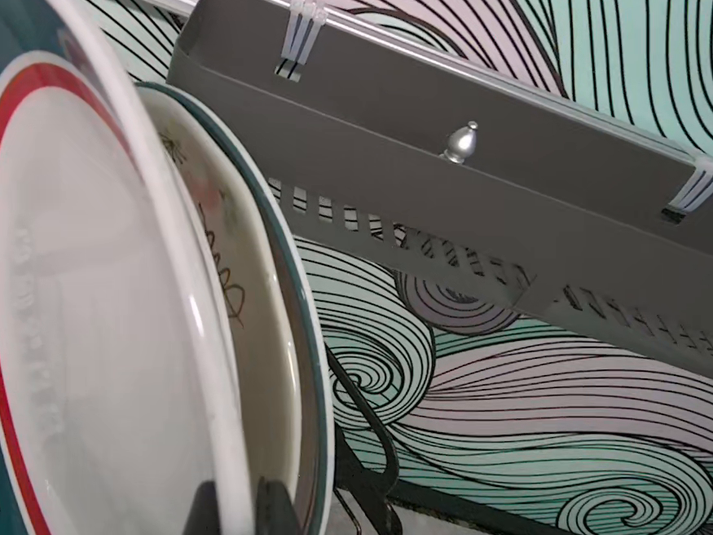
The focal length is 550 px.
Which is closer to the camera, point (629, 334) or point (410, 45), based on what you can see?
point (629, 334)

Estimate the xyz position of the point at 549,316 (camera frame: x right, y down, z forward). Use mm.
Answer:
(90, 20, 300)

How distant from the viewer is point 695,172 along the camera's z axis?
1.314ft

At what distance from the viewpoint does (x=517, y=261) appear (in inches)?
10.93

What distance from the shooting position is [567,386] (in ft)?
1.924

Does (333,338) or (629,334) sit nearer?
(629,334)

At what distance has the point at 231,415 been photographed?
0.075 m

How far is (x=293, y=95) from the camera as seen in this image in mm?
341

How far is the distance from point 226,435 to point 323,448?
90mm

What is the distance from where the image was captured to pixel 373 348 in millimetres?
547

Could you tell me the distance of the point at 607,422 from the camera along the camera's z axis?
0.620 m

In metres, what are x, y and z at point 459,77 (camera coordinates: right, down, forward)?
(0.060, -0.109, 0.345)

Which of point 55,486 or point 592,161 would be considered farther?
point 592,161

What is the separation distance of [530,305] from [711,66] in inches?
8.85

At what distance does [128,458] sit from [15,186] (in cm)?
8.8

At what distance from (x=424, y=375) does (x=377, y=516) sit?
0.295 meters

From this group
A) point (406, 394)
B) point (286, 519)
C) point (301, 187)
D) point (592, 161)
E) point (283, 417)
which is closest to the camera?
point (286, 519)

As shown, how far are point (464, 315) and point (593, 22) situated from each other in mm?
247

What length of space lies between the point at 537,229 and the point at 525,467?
450 millimetres

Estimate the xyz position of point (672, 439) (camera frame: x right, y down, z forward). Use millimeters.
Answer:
(296, 151, 638)

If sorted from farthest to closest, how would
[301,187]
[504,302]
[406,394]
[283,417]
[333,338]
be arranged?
[406,394], [333,338], [504,302], [301,187], [283,417]

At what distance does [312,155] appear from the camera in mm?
234

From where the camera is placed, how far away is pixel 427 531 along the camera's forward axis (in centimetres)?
59.7
